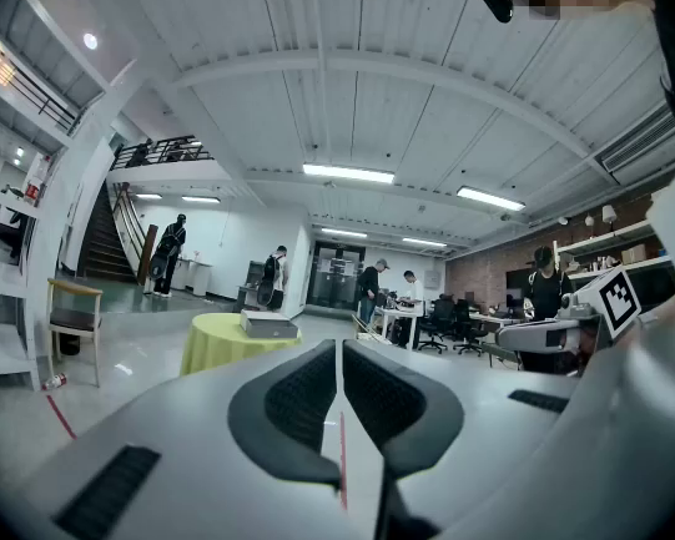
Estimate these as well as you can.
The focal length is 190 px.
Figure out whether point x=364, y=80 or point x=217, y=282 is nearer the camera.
point x=364, y=80
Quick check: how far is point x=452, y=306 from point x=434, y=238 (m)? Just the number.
2.20
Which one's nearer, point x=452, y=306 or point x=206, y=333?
point x=206, y=333
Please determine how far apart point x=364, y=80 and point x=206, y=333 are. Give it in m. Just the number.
2.33
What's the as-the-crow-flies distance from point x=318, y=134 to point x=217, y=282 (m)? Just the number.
3.93
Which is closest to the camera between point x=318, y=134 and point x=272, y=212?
point x=318, y=134
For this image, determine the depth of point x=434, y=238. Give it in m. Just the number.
5.04
